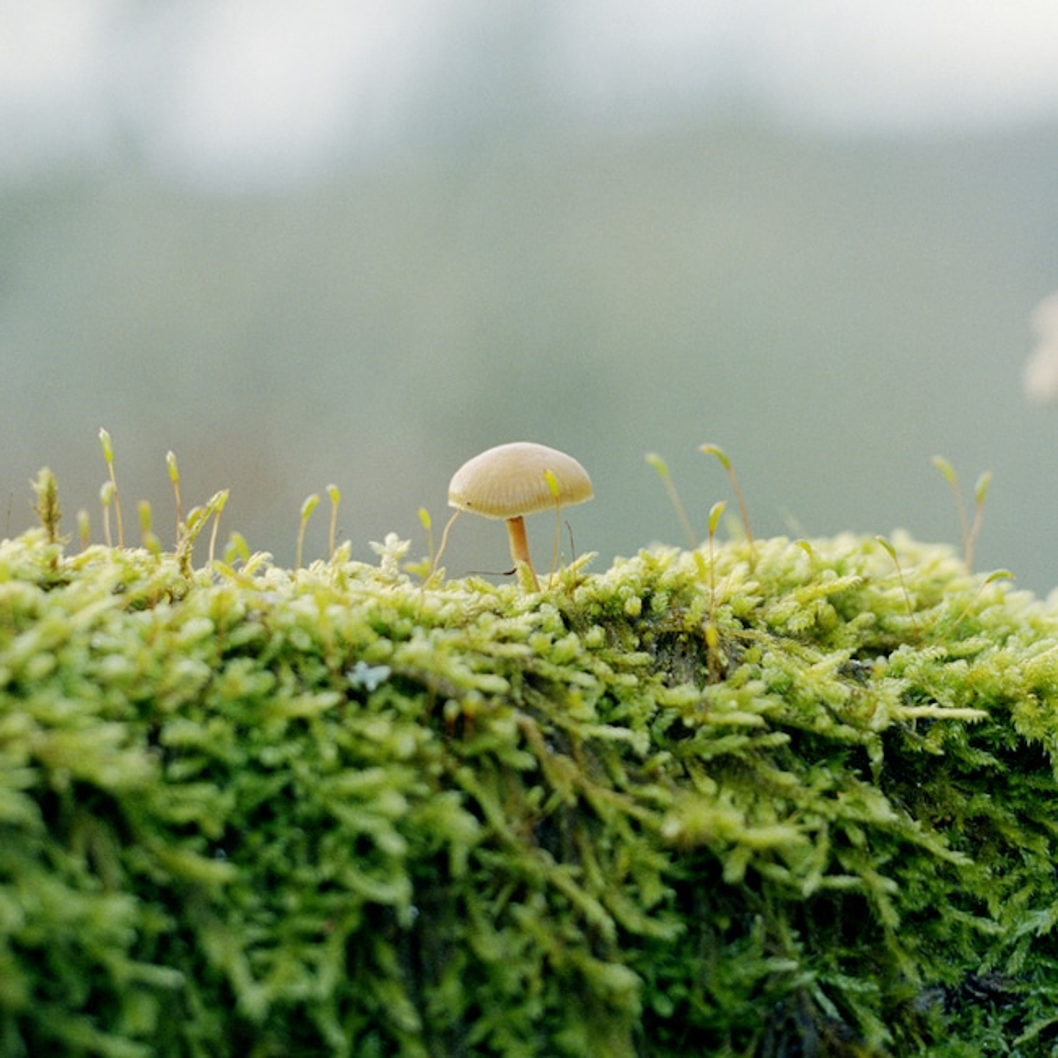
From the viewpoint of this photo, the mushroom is 0.124 metres away.
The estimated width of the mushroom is 0.015 metres.
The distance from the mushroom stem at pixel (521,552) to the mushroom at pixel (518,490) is 0.012 metres.
